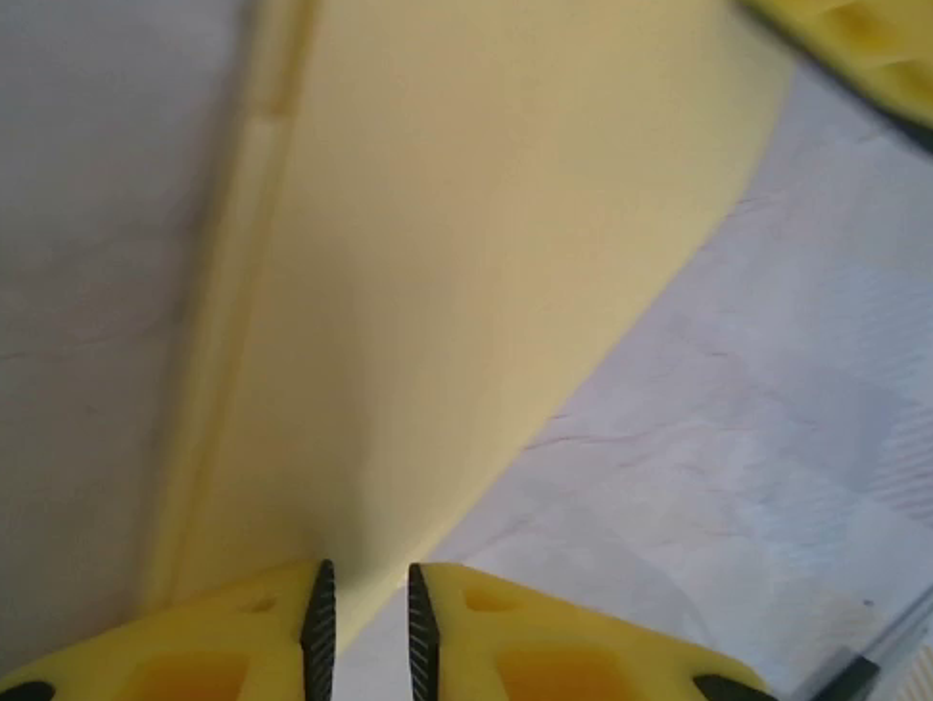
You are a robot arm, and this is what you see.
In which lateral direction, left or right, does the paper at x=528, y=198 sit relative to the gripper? Right.
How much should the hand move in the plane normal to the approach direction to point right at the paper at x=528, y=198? 2.0 cm to the right / 4.4 cm up.
